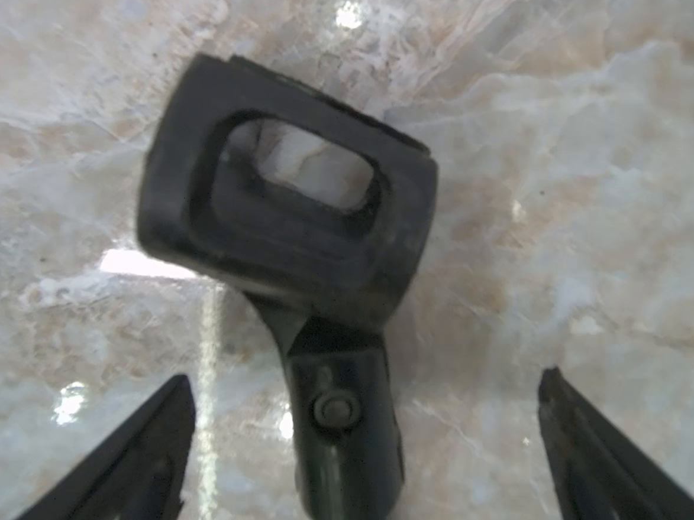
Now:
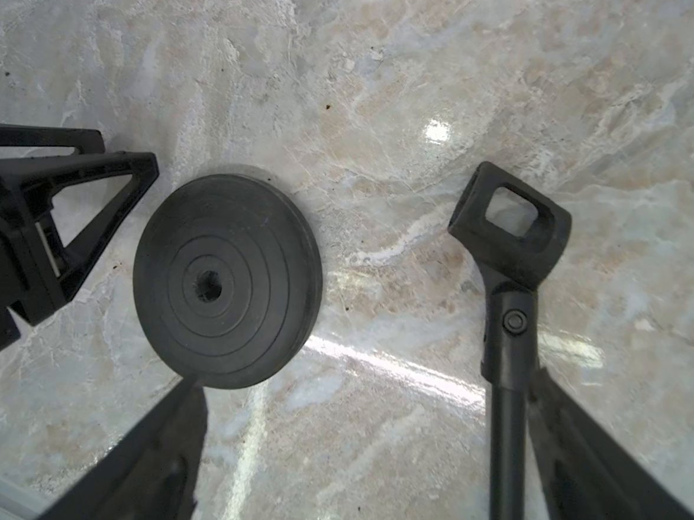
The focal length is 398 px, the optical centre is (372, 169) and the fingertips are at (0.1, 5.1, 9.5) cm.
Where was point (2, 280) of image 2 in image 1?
out of view
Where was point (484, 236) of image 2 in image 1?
[232, 259]
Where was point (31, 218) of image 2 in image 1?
out of view
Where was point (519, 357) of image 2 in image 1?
[353, 477]
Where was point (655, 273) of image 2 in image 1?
[608, 235]
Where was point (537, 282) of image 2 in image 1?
[379, 318]
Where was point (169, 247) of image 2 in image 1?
out of view
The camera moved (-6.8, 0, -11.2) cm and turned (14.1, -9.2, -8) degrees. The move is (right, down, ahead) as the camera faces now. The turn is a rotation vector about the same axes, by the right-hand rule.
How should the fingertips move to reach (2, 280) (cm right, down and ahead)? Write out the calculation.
In image 1: out of view, so can't triangulate
Estimated depth ≈ 15.7 cm
Right of the camera ≈ -14.6 cm
Down from the camera ≈ 4.1 cm
Offset = (right, down, depth) − fingertips = (-14.6, 4.1, 15.7) − (0.1, 5.1, 9.5) = (-14.7, -1.0, 6.2) cm
Between the fingers? no
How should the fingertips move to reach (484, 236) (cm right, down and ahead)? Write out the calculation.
In image 1: (232, 259)
Lens distortion: small
With the camera's turn undone = (232, 259) rotated by (-14.1, 9.2, 8) degrees = (274, 346)
Shift in x = 274 − 484 = -210 px
Pixels from centre = 274 − 372 = -98 px
Depth = (focal length × move right − pixels from centre × move ahead) / shift = (398 × (-6.8) − (-98) × (-11.2)) / (-210) = (-2706.4 − 1097.6) / (-210) = -3804 / (-210) = 18.1 cm
Right of the camera = (x − centre x) × depth / focal length = (484 − 372) × 18.1 / 398 = 5.1 cm
Down from the camera = (y − centre y) × depth / focal length = (236 − 169) × 18.1 / 398 = 3.0 cm
Offset = (right, down, depth) − fingertips = (5.1, 3.0, 18.1) − (0.1, 5.1, 9.5) = (5.0, -2.1, 8.6) cm
Between the fingers? no
